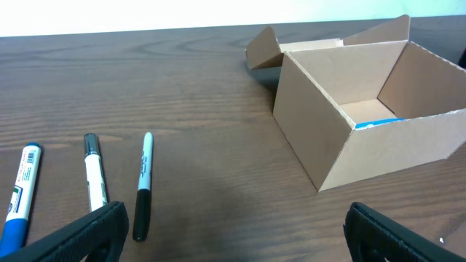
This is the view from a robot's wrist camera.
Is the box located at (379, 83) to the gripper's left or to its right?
right
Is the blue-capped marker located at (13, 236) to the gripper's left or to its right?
left
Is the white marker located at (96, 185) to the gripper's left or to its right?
left
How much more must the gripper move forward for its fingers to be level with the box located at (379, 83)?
0.294 m
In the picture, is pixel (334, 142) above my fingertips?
yes
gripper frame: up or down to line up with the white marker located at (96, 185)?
down
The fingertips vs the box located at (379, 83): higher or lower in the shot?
lower
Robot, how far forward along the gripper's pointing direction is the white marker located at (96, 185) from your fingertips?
0.119 m
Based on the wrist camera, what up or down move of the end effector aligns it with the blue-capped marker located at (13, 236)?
down: 0.098 m
